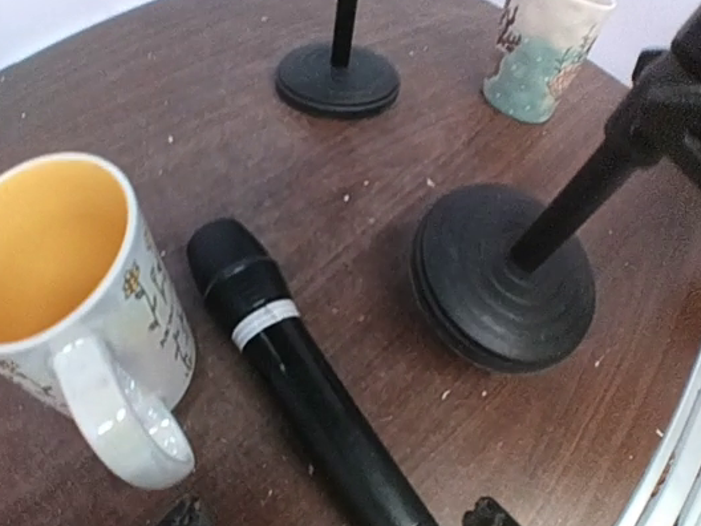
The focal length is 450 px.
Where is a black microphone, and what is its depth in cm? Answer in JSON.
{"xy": [239, 283], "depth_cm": 22.0}
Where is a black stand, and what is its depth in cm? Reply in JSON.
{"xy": [340, 79], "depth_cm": 35.3}
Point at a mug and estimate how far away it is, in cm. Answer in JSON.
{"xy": [53, 290], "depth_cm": 19.9}
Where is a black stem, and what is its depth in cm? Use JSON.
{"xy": [345, 37], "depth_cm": 33.2}
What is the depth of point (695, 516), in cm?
20.3
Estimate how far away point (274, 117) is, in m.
0.348
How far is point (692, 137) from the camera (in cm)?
10.8
